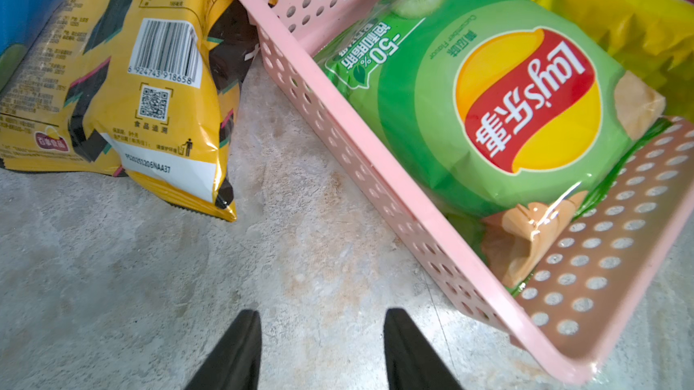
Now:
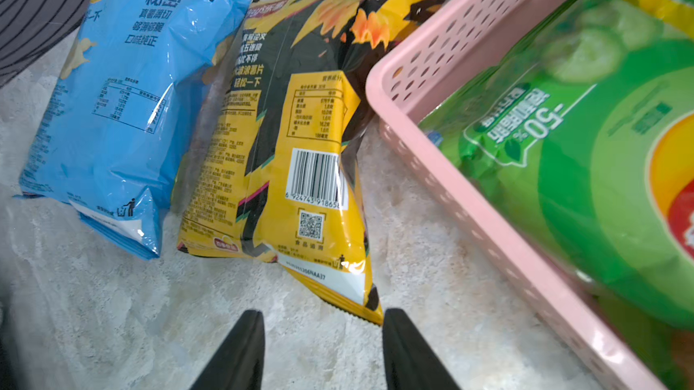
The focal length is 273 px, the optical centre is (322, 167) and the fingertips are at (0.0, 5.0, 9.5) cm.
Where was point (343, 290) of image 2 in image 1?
[190, 185]
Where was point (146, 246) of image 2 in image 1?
out of view
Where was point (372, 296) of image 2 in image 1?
[224, 190]
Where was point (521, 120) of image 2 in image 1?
[367, 48]
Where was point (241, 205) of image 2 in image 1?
[74, 86]
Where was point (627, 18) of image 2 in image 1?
out of view
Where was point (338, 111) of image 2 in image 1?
out of view
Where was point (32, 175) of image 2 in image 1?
out of view
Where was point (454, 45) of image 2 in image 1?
out of view
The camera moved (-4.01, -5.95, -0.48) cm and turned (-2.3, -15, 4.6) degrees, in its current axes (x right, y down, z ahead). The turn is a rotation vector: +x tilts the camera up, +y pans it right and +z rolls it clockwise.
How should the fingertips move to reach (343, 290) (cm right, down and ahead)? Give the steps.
Same point in image 1: (190, 185)
Lens distortion: small
Without the rotation = (190, 185) rotated by (2.3, 15, -4.6) degrees = (271, 180)
Parallax in y = 180 - 290 = -110 px
Pixels from centre = 180 - 167 = 13 px
Depth = (focal length * move down - pixels from centre * move ahead) / parallax = (273 * (-5.95) - 13 * (-0.48)) / (-110) = (-1624.35 - (-6.24)) / (-110) = -1618.11 / (-110) = 14.7 cm
Right of the camera: about 1.1 cm
Down from the camera: about 6.1 cm
From the fingertips = (right, down, depth) - fingertips = (1.1, 6.1, 14.7) - (0.0, 5.0, 9.5) = (1.1, 1.1, 5.2) cm
Between the fingers? no
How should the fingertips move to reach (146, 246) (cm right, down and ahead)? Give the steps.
Same point in image 1: out of view, so can't triangulate
Depth by eye: about 19.3 cm
Right of the camera: about -12.4 cm
Down from the camera: about 5.2 cm
From the fingertips = (right, down, depth) - fingertips = (-12.4, 5.2, 19.3) - (0.0, 5.0, 9.5) = (-12.4, 0.2, 9.8) cm
Between the fingers? no
